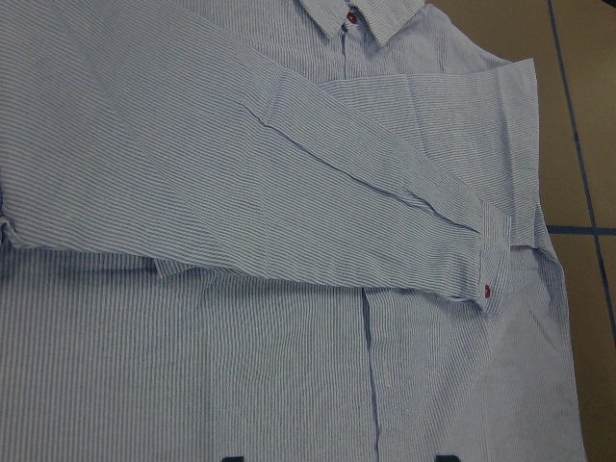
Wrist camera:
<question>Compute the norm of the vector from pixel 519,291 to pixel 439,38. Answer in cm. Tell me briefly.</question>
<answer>Estimated: 28.8 cm.</answer>
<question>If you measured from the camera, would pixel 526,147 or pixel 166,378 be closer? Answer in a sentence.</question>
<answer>That's pixel 166,378.</answer>
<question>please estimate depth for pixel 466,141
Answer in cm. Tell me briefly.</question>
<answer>Roughly 47.9 cm.</answer>
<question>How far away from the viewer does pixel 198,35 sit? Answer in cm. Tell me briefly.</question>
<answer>33.8 cm or so.</answer>
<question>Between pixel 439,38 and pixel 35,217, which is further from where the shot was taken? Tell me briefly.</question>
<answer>pixel 439,38</answer>
